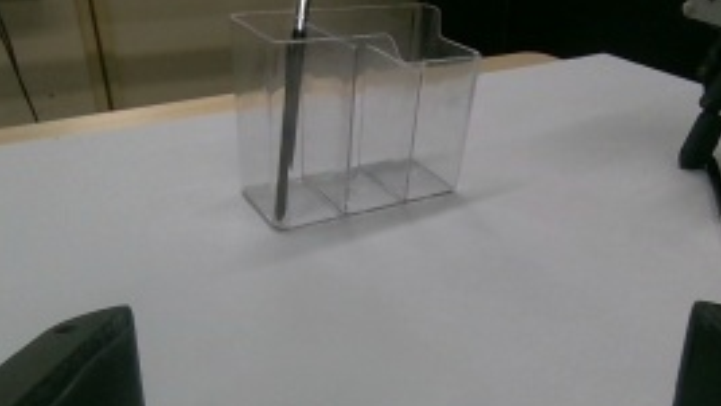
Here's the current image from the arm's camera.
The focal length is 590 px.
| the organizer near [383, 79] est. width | 13 centimetres |
